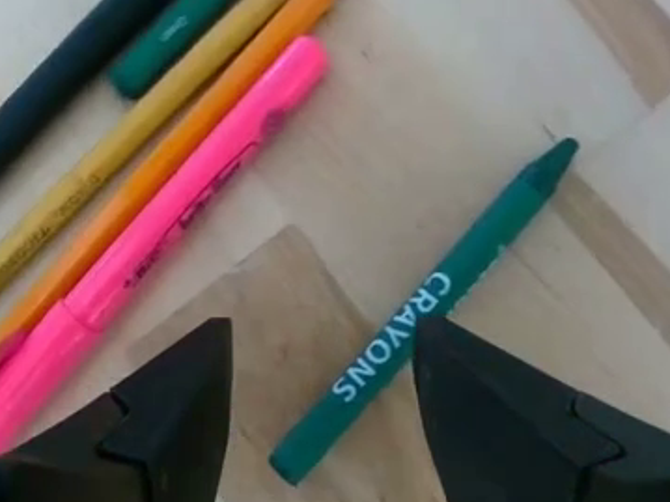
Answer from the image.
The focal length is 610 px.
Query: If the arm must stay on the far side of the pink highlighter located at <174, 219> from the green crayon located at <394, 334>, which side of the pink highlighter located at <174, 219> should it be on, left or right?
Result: left
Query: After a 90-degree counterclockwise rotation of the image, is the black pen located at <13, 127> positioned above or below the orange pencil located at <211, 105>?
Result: below
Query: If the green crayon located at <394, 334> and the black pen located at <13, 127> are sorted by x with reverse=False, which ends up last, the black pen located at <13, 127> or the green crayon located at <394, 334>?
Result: the green crayon
